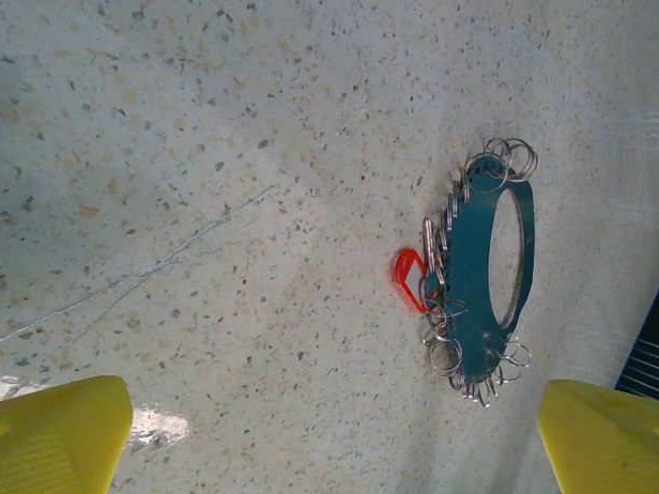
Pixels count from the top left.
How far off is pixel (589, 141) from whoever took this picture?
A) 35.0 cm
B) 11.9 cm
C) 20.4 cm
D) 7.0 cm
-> A
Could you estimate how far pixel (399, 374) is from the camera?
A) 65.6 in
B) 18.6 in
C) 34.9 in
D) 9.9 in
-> D
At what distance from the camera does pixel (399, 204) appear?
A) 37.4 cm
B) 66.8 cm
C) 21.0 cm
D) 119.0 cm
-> C
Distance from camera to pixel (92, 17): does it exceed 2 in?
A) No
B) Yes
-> B
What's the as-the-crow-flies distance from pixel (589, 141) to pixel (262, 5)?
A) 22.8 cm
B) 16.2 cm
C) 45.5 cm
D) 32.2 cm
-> D
